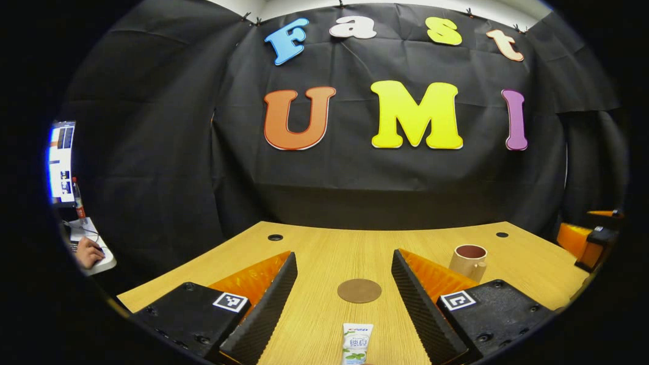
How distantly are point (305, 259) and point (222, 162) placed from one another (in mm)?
541

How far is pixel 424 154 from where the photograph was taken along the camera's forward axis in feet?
1.91

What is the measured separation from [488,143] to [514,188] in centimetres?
25.0

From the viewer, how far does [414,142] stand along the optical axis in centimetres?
58.6

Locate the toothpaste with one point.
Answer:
(356, 346)

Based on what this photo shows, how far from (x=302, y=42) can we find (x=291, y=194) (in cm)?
74.1

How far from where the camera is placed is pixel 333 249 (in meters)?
0.51

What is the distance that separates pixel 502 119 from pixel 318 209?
81.9cm

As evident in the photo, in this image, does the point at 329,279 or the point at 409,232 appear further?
the point at 409,232

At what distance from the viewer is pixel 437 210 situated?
592 millimetres

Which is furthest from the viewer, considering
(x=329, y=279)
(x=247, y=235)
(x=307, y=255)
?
(x=247, y=235)

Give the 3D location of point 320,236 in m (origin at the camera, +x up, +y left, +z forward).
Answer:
(-0.192, 0.016, 0.592)

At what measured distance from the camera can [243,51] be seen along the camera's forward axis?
68.6cm

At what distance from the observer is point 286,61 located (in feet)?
2.17

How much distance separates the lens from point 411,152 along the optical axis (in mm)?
590

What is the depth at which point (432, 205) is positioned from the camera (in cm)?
59.4

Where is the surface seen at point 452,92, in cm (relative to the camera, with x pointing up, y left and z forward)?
(38.0, -46.5, 53.5)

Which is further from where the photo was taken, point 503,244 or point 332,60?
point 332,60
